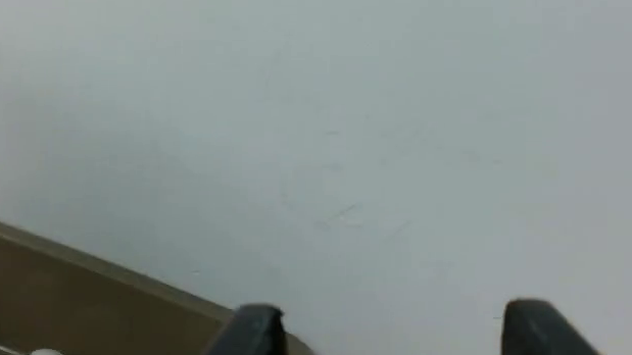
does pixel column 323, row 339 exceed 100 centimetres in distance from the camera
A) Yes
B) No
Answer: B) No
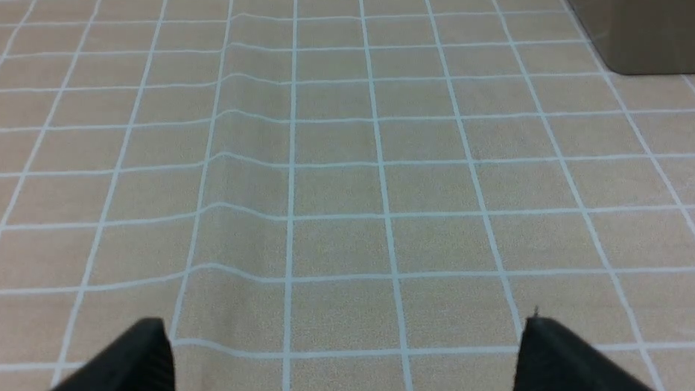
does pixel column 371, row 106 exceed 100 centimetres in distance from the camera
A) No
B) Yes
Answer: A) No
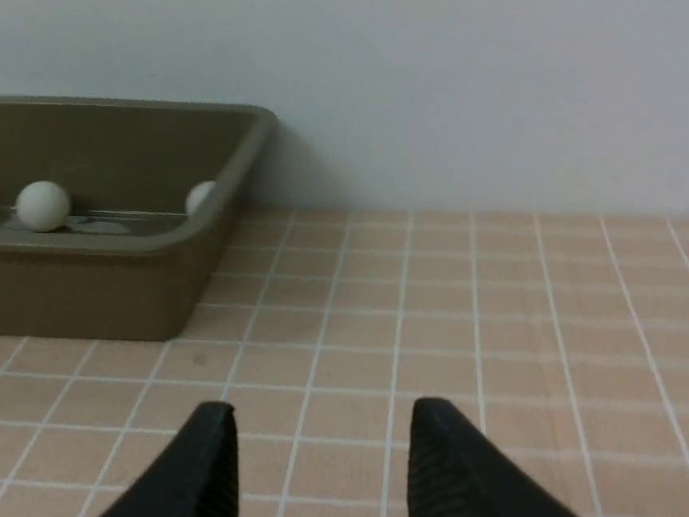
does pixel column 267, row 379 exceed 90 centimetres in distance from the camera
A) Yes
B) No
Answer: B) No
